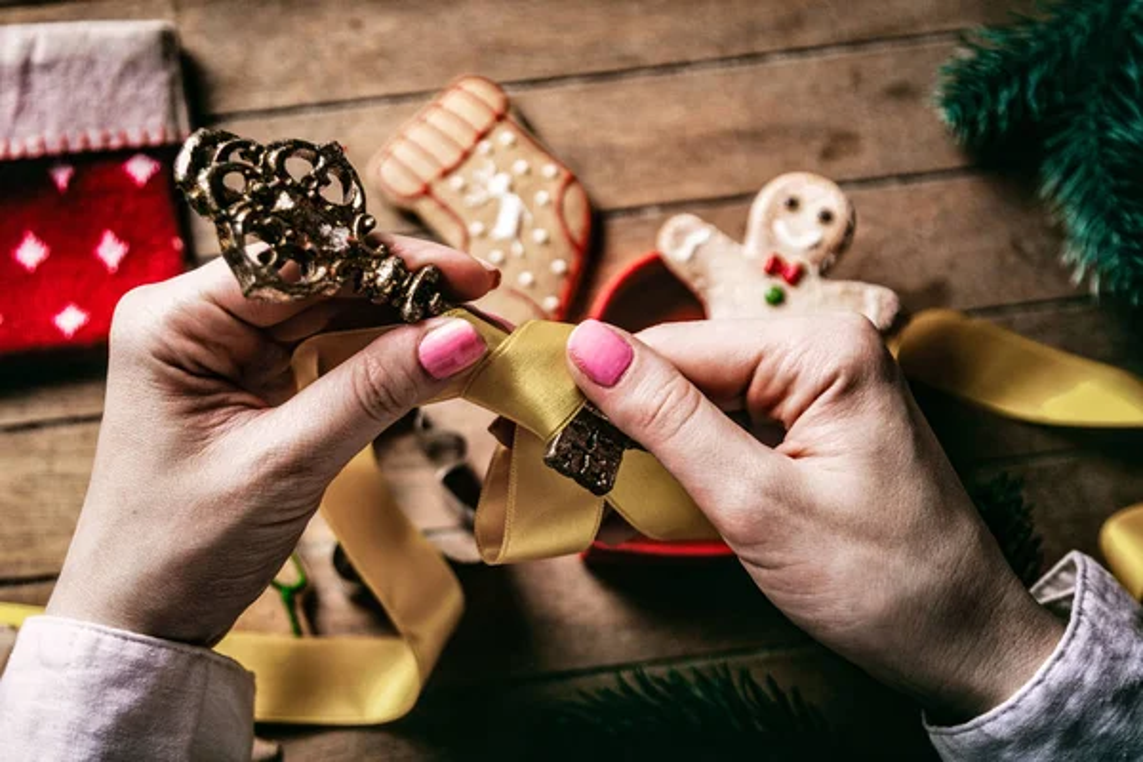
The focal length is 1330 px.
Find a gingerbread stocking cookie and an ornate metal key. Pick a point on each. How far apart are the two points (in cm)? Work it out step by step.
Gingerbread stocking cookie: at (492, 197), depth ≈ 46.9 cm
Ornate metal key: at (332, 252), depth ≈ 33.4 cm
Difference in the image plane ≈ 4.6 cm
Depth difference = 46.9 - 33.4 = 13.5 cm
Total distance = √(difference in the image plane² + depth difference²) = √(4.6² + 13.5²) = 14.3 cm
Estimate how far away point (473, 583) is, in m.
0.458
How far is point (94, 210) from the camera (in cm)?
46.7
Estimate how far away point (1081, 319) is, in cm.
48.2
